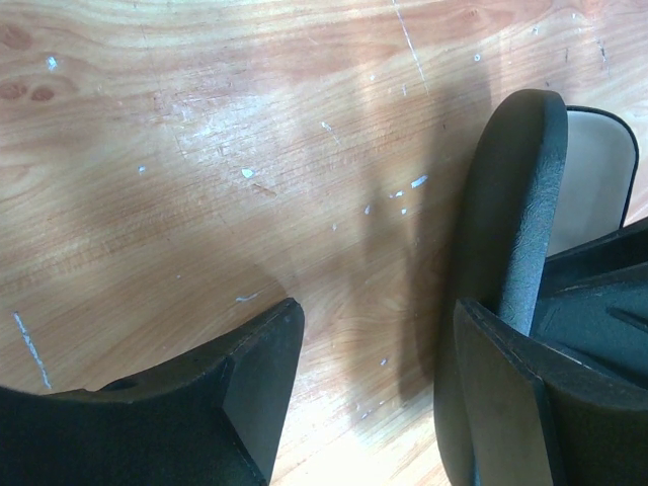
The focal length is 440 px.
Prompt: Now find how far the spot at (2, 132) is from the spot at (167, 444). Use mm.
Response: About 79 mm.

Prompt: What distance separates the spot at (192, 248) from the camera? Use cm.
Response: About 13 cm.

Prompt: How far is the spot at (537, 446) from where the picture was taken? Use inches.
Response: About 3 in.

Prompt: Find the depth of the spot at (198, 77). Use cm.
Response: About 12 cm.

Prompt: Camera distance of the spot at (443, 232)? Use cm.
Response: About 19 cm.

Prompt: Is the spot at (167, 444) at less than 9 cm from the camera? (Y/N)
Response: Y.

